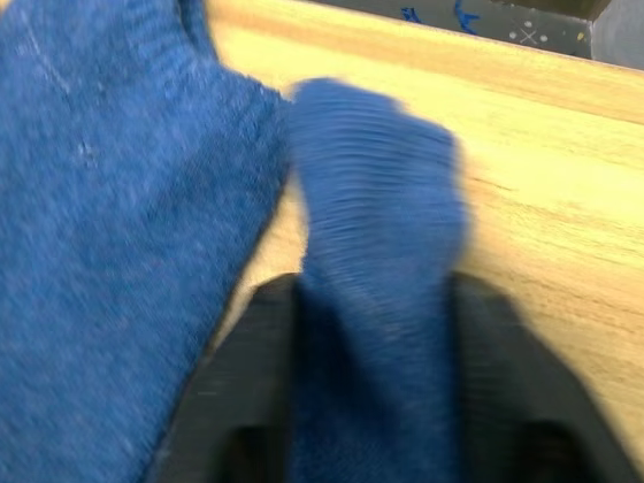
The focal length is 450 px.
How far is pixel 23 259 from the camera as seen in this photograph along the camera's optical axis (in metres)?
0.100

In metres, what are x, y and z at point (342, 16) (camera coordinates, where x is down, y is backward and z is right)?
(-0.070, -0.137, 0.006)

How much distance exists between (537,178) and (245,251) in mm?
78

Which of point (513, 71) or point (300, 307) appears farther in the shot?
point (513, 71)

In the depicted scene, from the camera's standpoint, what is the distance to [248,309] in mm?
82

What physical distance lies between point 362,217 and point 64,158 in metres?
0.076

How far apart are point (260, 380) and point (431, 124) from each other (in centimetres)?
7.2

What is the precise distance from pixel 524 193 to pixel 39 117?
0.414 ft

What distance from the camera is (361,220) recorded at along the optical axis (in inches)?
3.62

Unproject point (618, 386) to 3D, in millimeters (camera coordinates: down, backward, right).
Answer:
(33, -99, 66)

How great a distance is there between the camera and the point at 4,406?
9.1 cm

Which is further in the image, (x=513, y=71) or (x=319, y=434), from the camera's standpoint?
(x=513, y=71)

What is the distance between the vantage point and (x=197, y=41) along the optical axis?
0.128m

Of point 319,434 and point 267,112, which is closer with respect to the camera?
point 319,434

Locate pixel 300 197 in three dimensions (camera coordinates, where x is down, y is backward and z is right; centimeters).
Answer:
(-1.1, -11.1, -0.5)

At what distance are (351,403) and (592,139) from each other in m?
0.098

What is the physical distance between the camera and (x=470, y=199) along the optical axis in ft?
0.379

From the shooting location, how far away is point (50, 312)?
0.096 metres

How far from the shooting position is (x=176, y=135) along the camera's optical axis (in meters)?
0.111

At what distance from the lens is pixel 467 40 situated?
134 mm
